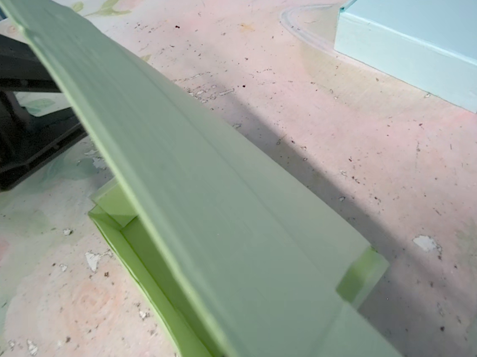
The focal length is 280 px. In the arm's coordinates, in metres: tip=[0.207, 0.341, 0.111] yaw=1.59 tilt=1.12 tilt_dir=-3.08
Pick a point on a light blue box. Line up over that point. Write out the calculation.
Light blue box: at (440, 35)
Where the gripper would land: (277, 342)
Gap right in the picture ≈ 0.156 m
Gap up in the picture ≈ 0.209 m
Picture right, in the arm's axes = (cos(yaw), sin(yaw)) = (cos(1.59), sin(1.59)) = (-0.019, 1.000)
Picture up, in the arm's axes = (-sin(yaw), cos(yaw)) = (-1.000, -0.019)
Move = gap right × picture right + gap up × picture up = 0.156 × (-0.019, 1.000) + 0.209 × (-1.000, -0.019) = (-0.212, 0.152) m
Target = tip + move = (0.207, 0.341) + (-0.212, 0.152) = (-0.005, 0.493) m
Distance to move = √((-0.212)² + 0.152²) = 0.261 m
Already lined up (within 0.02 m)? 0.261 ≥ 0.02, so no
